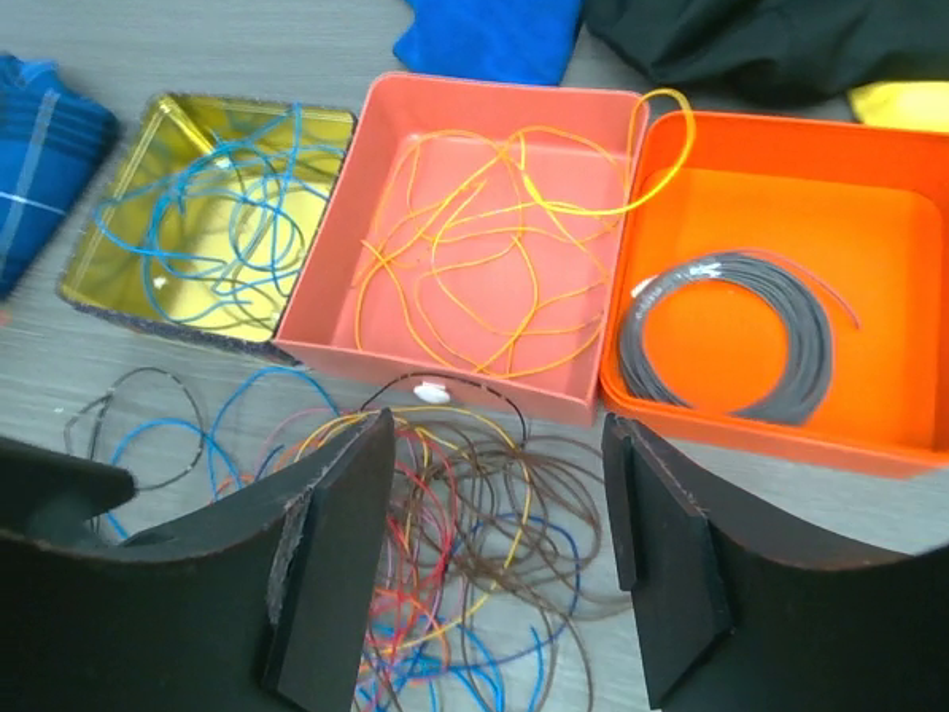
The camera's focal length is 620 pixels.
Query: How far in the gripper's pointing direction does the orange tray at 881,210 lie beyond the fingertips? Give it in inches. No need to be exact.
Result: About 9 inches, forward only.
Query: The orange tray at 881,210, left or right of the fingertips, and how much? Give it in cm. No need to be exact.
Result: Roughly 23 centimeters to the right for the orange tray at 881,210.
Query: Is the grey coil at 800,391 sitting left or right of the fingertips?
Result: That's right.
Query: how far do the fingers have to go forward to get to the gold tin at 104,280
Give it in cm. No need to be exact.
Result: About 23 centimeters along the axis.
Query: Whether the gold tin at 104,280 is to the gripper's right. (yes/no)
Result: no
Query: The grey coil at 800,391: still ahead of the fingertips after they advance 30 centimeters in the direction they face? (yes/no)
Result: no
